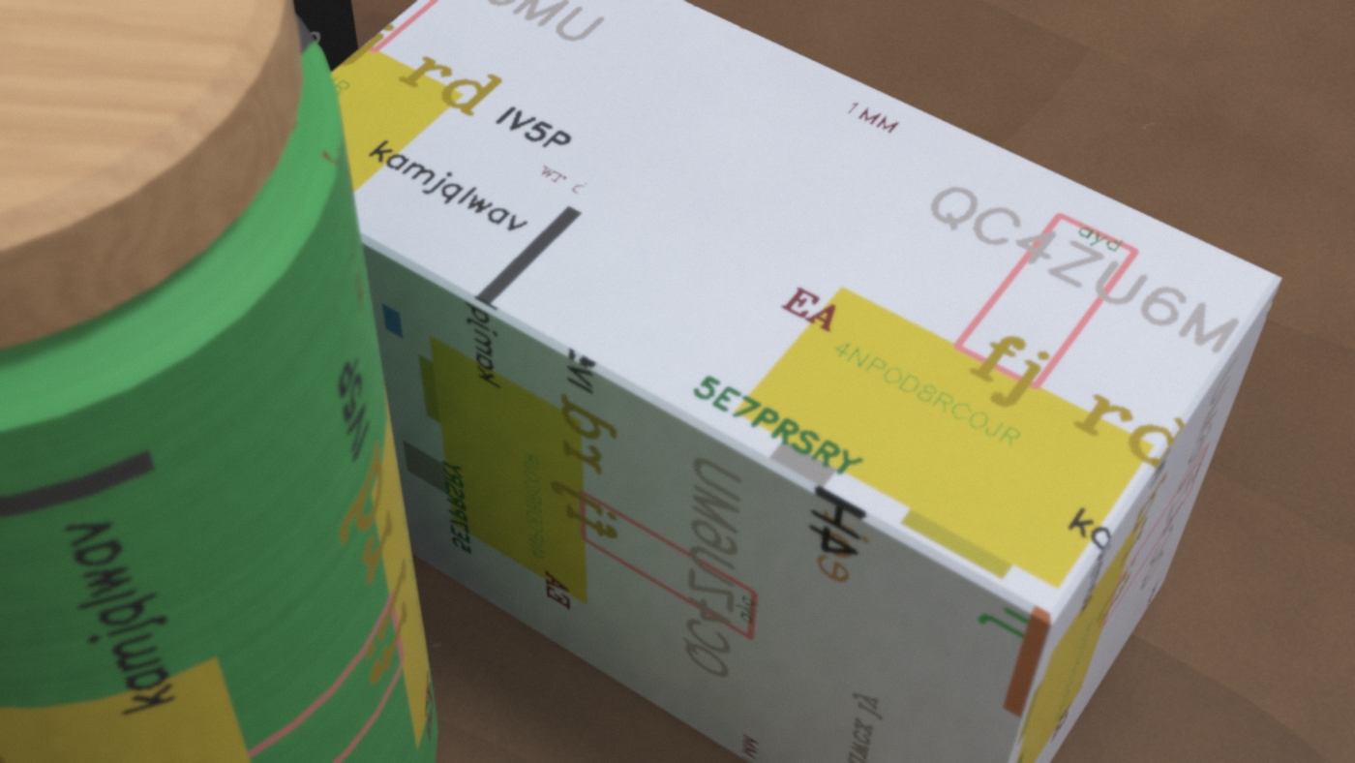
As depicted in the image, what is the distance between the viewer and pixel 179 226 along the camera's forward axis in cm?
16.4

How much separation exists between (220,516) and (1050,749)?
5.46 inches

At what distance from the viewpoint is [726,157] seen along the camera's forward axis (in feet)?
0.853

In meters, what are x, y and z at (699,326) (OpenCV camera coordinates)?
(0.003, -0.007, 0.241)

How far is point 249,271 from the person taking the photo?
0.571 feet

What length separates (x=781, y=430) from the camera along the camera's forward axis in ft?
0.757

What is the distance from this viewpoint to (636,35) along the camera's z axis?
0.275 meters

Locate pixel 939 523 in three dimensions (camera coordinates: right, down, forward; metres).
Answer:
(0.030, 0.016, 0.223)

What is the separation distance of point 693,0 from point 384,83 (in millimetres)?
137

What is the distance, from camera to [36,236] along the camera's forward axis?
15.4 cm

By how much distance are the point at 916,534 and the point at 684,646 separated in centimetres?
6.0

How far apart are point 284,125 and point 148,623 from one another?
0.053m

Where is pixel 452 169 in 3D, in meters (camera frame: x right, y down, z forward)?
(-0.030, -0.028, 0.257)

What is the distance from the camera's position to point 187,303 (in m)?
0.170

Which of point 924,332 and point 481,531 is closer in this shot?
point 924,332

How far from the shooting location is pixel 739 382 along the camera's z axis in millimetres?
235

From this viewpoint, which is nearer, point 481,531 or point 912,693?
point 912,693

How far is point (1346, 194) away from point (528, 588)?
0.582 ft

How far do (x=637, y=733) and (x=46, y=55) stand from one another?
0.507ft

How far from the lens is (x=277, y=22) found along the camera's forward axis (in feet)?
0.559
